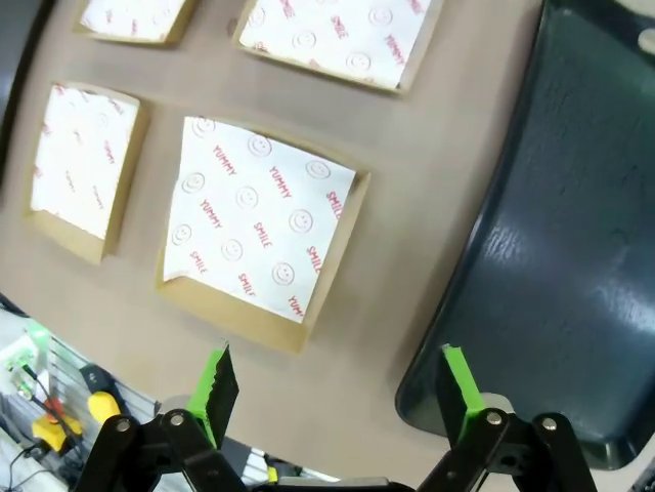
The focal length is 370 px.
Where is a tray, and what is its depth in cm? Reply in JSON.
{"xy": [547, 304], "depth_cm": 25.3}
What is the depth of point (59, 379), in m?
0.52
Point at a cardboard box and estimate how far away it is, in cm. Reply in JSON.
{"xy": [87, 127], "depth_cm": 28.6}
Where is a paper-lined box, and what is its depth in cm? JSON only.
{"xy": [267, 204], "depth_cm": 27.6}
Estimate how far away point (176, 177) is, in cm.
28.3
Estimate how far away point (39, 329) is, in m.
0.51
